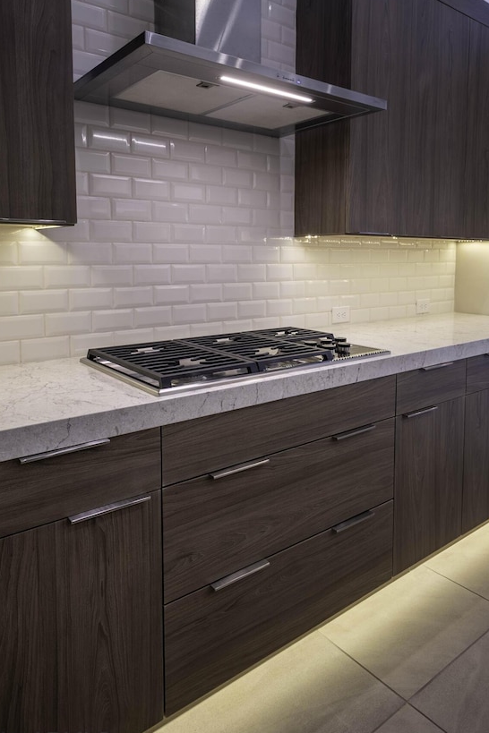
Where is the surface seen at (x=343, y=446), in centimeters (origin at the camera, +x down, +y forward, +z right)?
(27, 192, 33)

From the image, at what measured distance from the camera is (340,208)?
7.71ft

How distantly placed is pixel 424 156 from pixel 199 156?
3.60ft

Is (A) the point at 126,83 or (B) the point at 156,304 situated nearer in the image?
(A) the point at 126,83

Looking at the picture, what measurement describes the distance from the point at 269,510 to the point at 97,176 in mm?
1269

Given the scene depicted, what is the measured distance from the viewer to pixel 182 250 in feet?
7.28

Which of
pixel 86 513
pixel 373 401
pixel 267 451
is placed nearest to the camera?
pixel 86 513

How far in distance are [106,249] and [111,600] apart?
1.18 m

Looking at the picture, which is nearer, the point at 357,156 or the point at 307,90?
the point at 307,90

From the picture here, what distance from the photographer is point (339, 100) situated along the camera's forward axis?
1978mm

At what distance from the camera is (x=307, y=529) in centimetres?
185

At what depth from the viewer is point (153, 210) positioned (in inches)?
83.5

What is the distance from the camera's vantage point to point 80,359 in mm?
1946

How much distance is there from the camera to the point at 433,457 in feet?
7.53

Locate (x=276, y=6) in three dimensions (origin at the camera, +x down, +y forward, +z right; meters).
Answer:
(-1.55, 2.41, 0.14)

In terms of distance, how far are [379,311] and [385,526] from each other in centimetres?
125

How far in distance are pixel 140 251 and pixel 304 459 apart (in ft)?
3.19

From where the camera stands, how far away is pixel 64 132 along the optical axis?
1530mm

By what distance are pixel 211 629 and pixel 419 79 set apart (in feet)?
7.89

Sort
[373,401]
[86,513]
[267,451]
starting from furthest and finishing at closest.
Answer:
[373,401], [267,451], [86,513]

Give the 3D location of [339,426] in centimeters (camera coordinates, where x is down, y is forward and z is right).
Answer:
(20, 189, 32)

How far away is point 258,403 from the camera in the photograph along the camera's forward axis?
1.62 m

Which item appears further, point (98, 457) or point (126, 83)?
point (126, 83)
